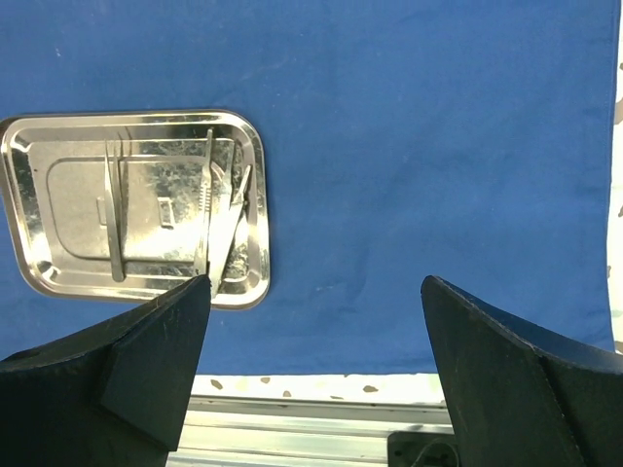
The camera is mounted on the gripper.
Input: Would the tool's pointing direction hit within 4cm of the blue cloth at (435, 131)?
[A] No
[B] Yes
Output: A
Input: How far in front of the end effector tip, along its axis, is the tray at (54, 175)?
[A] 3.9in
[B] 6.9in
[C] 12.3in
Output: B
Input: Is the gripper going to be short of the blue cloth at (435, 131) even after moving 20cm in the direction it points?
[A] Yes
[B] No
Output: B
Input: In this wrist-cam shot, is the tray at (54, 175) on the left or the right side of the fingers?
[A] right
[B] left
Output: B
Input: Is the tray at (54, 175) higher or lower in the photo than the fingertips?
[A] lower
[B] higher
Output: B
